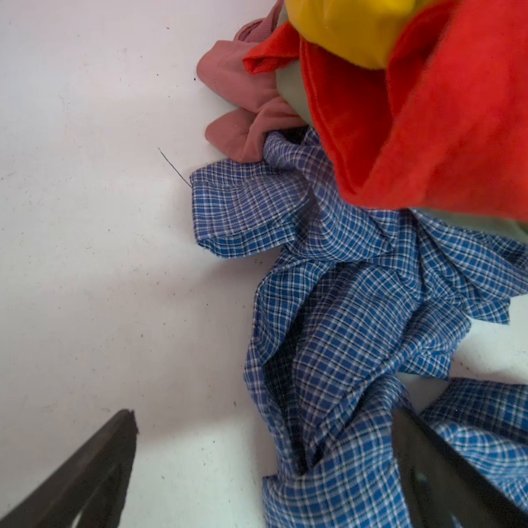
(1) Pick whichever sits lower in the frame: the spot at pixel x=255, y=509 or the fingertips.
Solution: The spot at pixel x=255, y=509.
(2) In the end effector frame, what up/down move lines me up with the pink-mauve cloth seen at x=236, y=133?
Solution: 68 millimetres up.
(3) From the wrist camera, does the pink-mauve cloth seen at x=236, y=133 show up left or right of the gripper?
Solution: Left.
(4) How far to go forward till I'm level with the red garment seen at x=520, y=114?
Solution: Roughly 6 millimetres.
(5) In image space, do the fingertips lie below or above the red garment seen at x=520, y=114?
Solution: Below.
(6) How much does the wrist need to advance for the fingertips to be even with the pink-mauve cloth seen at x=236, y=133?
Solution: Roughly 179 millimetres.
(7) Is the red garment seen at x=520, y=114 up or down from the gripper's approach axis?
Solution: Up.
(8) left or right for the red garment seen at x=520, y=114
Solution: Right.
